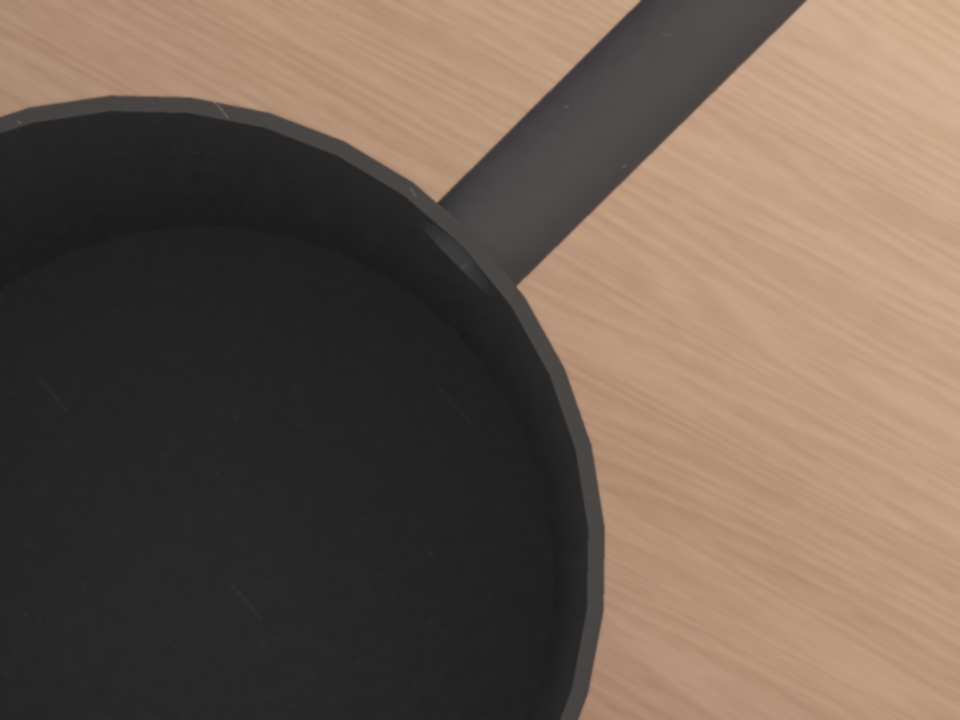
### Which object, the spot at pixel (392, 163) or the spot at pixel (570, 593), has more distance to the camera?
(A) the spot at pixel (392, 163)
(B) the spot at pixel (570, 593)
A

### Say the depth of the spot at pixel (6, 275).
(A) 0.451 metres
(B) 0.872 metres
A

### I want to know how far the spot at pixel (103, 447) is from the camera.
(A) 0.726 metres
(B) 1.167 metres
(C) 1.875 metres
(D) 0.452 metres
D

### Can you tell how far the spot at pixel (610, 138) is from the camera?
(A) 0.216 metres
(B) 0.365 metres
B

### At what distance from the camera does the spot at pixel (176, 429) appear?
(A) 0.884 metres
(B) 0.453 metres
B

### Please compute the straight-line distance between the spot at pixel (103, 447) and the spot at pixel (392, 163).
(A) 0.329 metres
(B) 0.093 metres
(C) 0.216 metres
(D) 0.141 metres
B

